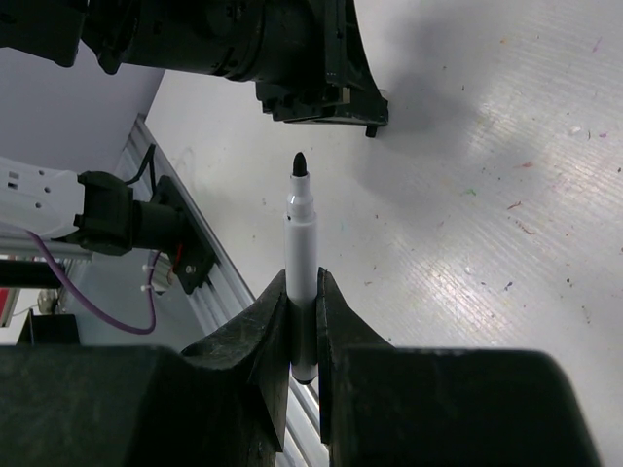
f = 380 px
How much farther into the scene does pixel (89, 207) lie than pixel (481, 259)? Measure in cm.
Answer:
15.7 cm
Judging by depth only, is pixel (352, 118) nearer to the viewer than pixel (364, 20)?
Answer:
yes
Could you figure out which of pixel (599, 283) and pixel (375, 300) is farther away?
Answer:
pixel (375, 300)
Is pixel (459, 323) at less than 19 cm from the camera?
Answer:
no
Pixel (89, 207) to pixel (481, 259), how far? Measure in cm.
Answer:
39.6 cm
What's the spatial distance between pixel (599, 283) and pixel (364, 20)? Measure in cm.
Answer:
29.3 cm
